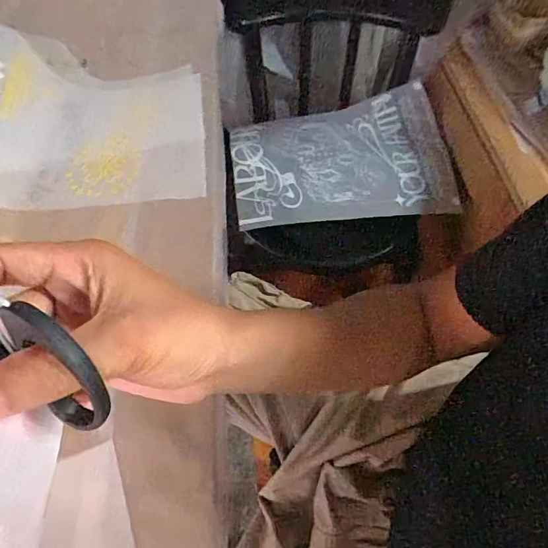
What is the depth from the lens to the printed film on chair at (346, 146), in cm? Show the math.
Opposite edges: (232, 175), (447, 151)
Actual size across the view: about 41.2 cm
Size in the image = sqrt((447 - 232)^2 + (175 - 151)^2) = 216 px
Focal length: about 450 px
Depth = focal length * actual size / size in the image = 450 * 41.2 / 216 = 85.8 cm
